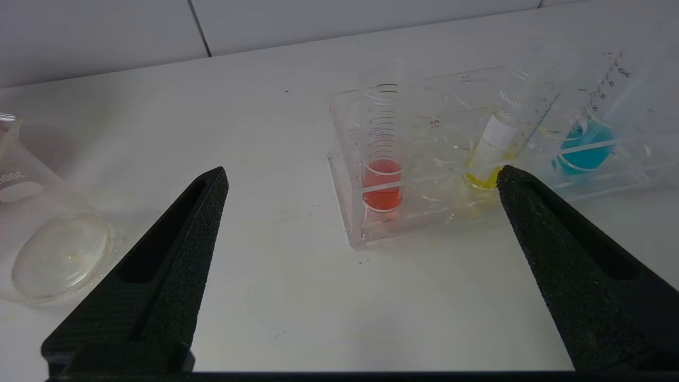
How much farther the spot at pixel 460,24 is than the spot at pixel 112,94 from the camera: 6 cm.
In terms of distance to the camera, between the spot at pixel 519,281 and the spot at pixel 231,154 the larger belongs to the spot at pixel 231,154.
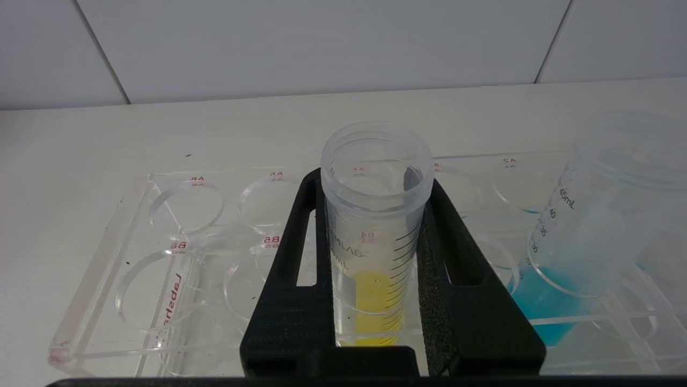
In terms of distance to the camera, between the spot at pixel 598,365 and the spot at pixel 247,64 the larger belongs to the spot at pixel 247,64.
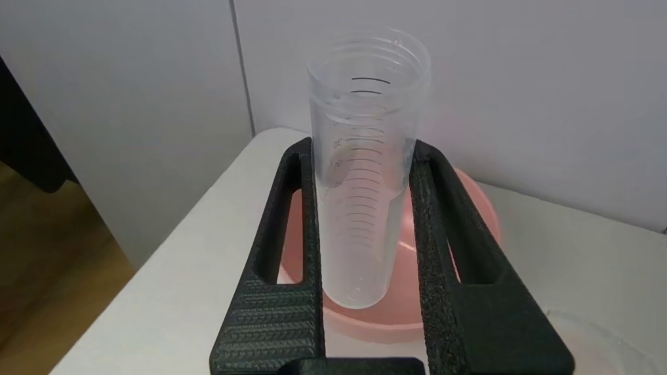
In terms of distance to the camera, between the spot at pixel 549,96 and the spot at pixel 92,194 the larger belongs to the spot at pixel 92,194.
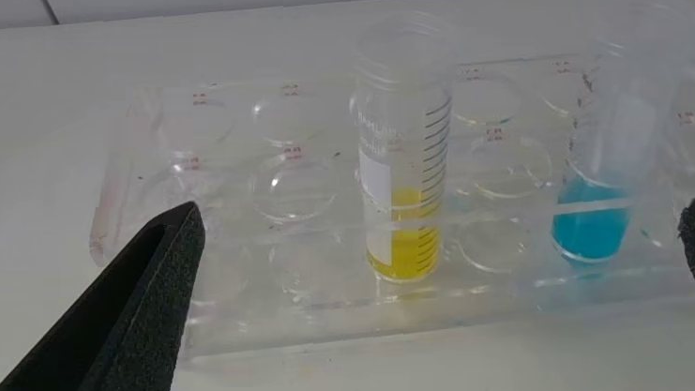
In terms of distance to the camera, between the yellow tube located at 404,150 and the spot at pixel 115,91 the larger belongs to the spot at pixel 115,91.
